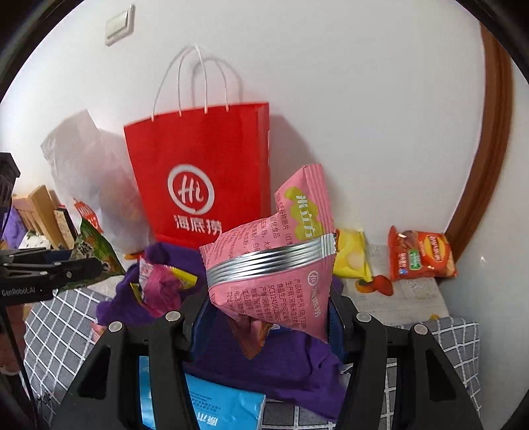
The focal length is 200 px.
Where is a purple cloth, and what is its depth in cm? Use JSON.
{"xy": [296, 367], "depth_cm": 21.1}
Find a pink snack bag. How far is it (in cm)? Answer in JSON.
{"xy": [268, 269], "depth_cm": 7.5}
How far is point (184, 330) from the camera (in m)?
0.067
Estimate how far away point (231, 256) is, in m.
0.082
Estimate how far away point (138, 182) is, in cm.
29.7
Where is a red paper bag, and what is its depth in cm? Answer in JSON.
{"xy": [201, 163], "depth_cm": 25.9}
